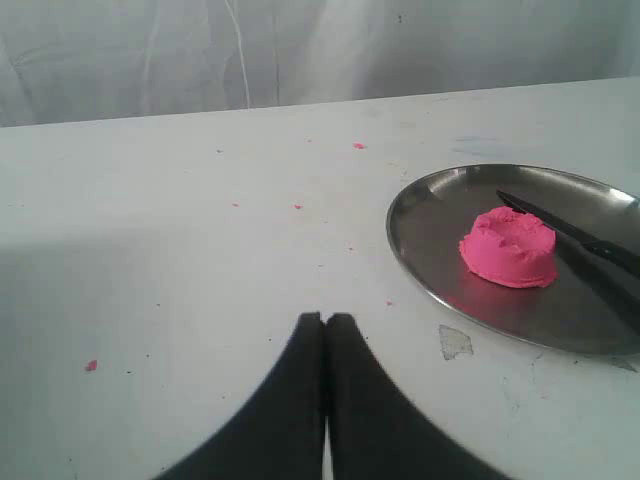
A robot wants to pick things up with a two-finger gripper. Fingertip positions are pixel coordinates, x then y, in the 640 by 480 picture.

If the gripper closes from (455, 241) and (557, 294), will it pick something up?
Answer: Yes

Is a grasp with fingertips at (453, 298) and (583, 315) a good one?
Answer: No

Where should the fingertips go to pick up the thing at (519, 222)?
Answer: [[449, 248], [566, 279]]

